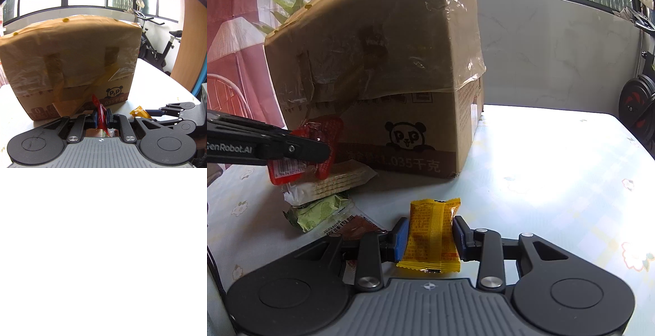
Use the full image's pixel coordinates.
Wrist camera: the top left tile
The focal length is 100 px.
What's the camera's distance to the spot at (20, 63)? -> 122 mm
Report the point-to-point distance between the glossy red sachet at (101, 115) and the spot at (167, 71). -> 1610 mm
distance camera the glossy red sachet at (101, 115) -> 124 mm
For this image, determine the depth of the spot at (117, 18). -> 1409 mm
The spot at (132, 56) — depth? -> 197 mm
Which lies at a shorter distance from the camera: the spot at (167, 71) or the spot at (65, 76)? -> The spot at (65, 76)
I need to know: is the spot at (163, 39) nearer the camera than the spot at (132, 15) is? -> Yep
